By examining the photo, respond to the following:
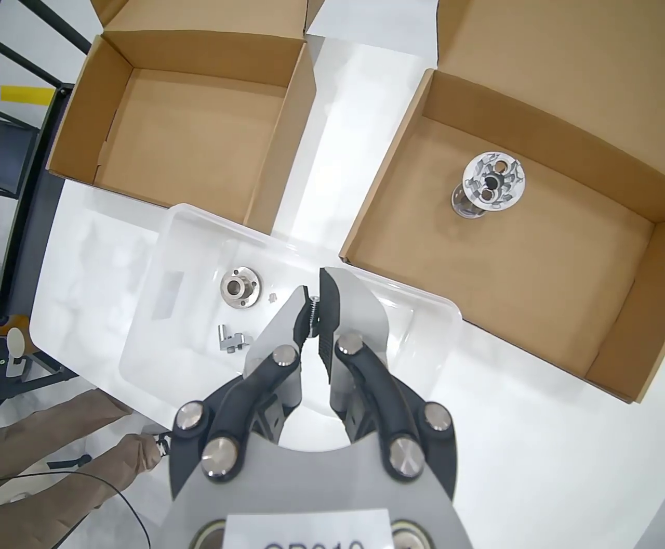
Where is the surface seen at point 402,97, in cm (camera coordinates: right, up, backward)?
(9.9, 22.6, -30.7)

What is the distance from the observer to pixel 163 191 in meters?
0.360

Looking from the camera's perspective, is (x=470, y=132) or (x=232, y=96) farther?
(x=232, y=96)

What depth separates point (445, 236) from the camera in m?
0.295

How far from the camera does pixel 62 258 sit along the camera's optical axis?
0.384 meters

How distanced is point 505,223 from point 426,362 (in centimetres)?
18.9

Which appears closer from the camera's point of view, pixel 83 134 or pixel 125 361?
pixel 125 361

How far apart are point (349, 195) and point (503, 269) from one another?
0.665 feet

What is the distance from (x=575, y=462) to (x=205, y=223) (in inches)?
20.22

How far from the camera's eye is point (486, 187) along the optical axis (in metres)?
0.241

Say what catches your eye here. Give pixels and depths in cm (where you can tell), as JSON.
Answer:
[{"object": "flanged metal hub", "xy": [239, 287], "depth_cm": 32.8}, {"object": "small threaded screw", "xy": [313, 311], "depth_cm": 12.1}, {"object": "clear plastic bin", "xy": [171, 219]}, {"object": "small bracket", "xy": [229, 342], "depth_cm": 32.5}]

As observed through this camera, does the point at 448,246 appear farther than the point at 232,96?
No

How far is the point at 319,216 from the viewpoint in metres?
0.323

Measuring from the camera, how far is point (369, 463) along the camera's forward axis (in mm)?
58

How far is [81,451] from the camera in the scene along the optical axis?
1112 mm

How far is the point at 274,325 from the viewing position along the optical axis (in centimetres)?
10.1

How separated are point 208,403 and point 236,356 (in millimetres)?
286

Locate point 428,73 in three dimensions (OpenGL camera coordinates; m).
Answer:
(0.102, 0.198, -0.231)
